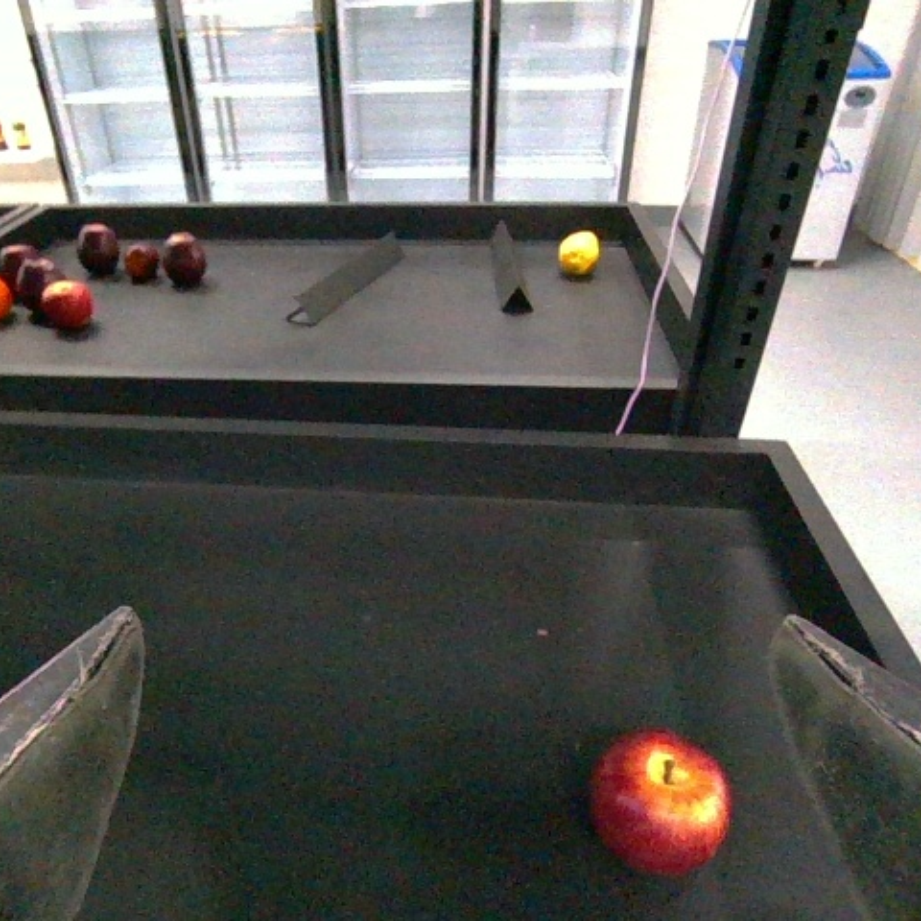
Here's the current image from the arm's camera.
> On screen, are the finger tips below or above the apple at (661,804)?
above
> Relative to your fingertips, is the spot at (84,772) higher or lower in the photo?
lower
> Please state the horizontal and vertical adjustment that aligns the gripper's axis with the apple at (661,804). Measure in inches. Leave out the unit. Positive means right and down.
(+5.8, +12.6)
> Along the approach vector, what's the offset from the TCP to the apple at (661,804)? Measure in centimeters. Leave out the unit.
21.0
